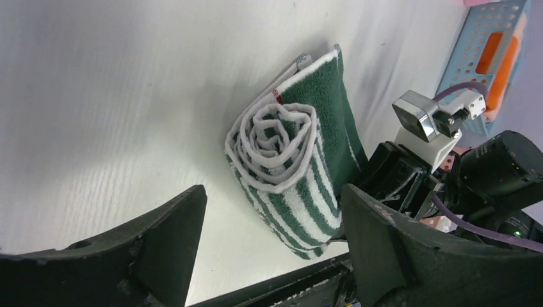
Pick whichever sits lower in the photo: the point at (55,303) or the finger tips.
the point at (55,303)

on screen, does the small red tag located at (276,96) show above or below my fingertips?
above

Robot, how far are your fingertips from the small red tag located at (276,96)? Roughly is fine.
9 centimeters

